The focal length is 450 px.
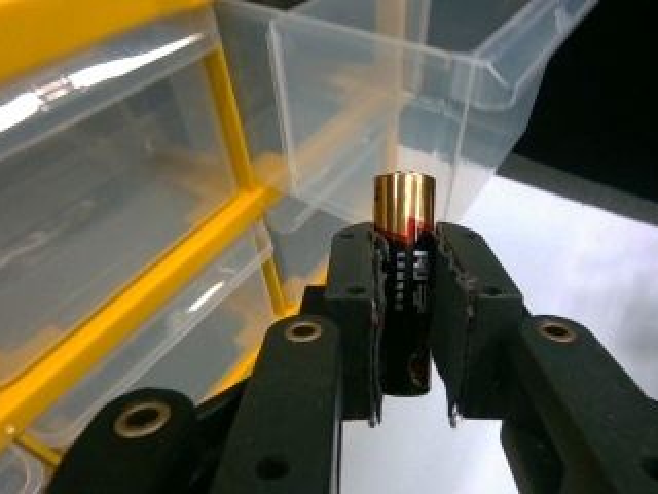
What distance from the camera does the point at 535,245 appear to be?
45.8 cm

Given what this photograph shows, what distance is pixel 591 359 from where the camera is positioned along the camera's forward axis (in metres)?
0.061

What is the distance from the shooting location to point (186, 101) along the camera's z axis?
0.164 m

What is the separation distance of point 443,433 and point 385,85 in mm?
284

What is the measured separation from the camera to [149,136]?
0.514 ft

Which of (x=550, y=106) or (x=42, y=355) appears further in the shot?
(x=550, y=106)

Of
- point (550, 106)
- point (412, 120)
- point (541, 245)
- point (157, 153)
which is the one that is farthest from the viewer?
point (550, 106)

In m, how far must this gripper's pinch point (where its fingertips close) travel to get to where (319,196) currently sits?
0.087

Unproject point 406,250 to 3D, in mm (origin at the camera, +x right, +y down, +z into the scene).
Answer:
(16, 1, 92)

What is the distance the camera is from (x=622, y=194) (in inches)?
50.11

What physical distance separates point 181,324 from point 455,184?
0.121 metres

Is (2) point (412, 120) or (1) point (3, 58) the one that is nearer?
(1) point (3, 58)

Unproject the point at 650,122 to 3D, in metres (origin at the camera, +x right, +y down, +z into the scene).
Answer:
(0.831, -0.322, 1.086)

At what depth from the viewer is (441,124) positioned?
0.443 ft

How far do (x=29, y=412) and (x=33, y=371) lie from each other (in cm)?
1.3

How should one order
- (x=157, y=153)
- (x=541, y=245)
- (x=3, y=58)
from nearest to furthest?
1. (x=3, y=58)
2. (x=157, y=153)
3. (x=541, y=245)

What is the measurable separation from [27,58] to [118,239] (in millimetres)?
66

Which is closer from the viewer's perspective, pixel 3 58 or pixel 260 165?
pixel 3 58

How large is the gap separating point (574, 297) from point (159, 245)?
1.255 feet

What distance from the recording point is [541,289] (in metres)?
0.419

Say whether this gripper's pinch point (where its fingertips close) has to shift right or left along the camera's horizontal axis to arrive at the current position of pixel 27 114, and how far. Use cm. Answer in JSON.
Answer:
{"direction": "left", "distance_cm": 9.2}

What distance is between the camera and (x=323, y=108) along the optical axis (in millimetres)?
159

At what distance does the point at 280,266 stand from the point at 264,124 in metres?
0.096

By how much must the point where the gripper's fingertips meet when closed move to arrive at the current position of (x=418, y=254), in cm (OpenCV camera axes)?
(0.1, -0.6, -2.1)

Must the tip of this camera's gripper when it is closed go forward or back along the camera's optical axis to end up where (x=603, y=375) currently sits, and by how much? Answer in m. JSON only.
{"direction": "back", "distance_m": 0.055}

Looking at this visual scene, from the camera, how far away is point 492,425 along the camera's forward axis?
0.335 metres

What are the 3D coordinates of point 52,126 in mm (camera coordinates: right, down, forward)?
(-71, -31, 119)
